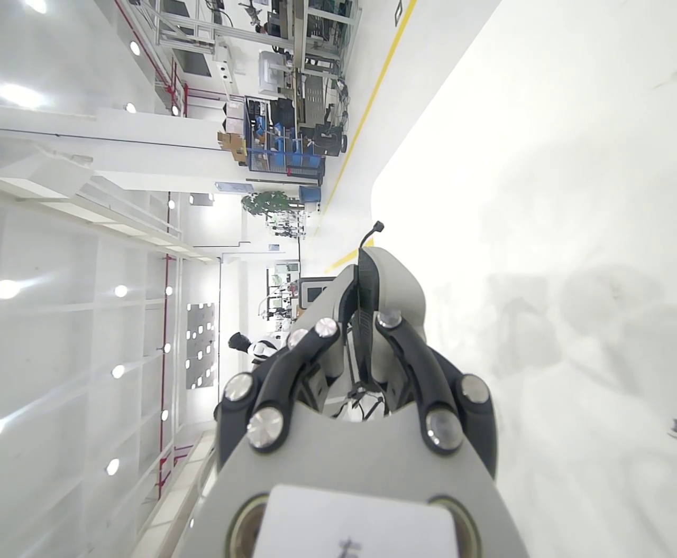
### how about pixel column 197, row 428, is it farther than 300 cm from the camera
Yes.

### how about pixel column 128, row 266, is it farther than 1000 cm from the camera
No.

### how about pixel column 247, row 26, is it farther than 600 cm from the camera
No.

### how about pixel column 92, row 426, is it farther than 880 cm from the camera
No.

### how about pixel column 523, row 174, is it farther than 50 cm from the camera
No.

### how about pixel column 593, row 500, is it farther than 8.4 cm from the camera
Yes.

